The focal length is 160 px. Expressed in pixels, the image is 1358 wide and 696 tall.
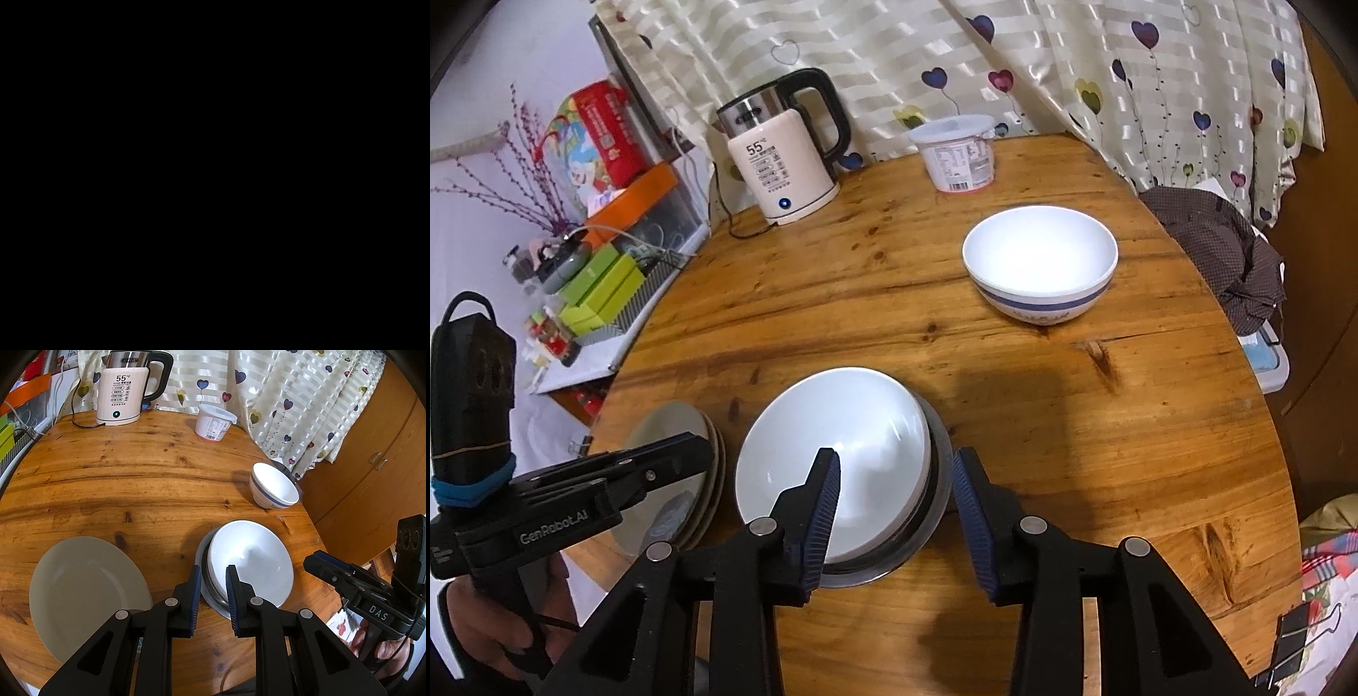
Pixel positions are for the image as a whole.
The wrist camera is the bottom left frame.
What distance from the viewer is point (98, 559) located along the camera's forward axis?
5.60 inches

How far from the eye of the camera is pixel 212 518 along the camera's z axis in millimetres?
269

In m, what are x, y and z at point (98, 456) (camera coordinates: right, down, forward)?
(-0.232, -0.148, 0.254)

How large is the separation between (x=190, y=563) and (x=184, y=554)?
0.015 meters

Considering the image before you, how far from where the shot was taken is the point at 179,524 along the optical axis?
0.785 feet

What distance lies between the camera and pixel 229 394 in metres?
0.526

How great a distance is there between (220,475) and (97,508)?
0.251 meters

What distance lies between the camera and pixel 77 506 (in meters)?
0.187

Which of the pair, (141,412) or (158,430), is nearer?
(158,430)

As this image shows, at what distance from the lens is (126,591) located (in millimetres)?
140

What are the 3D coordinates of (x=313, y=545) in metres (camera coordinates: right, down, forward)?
(0.245, 0.042, 0.336)

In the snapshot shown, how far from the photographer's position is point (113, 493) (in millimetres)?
224

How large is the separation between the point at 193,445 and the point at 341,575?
16.08 inches

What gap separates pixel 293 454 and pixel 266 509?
78.1cm

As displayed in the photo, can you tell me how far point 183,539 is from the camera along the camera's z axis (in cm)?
22.8

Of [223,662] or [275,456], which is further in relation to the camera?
[275,456]

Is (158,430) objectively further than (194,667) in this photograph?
Yes

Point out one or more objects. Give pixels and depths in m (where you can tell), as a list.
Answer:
- wooden cabinet [372,456]
- white bowl [250,563]: 0.187 m
- electric kettle [125,390]
- steel bowl [213,597]: 0.154 m
- white lidded tub [214,421]: 0.374 m
